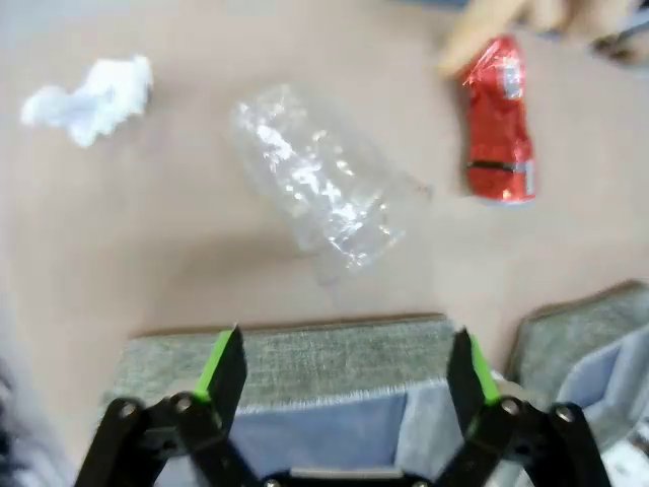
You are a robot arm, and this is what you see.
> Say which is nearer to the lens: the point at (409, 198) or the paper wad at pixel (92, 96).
paper wad at pixel (92, 96)
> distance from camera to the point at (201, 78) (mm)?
220
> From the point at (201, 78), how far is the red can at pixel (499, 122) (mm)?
204
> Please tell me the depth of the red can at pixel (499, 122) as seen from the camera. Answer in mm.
224
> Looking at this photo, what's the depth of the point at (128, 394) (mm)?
189
